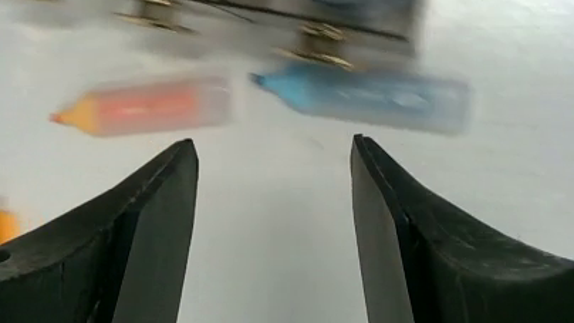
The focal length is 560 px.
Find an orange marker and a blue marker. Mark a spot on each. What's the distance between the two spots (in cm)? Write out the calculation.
Orange marker: at (196, 103), depth ≈ 27.8 cm
Blue marker: at (382, 97), depth ≈ 25.3 cm
Difference in the image plane ≈ 8.8 cm
Depth difference = 27.8 − 25.3 = 2.5 cm
Distance = √(difference in the image plane² + depth difference²) = √(8.8² + 2.5²) = 9.1 cm
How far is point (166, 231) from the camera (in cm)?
11.2
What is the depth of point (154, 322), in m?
0.102
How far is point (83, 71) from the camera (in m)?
0.305
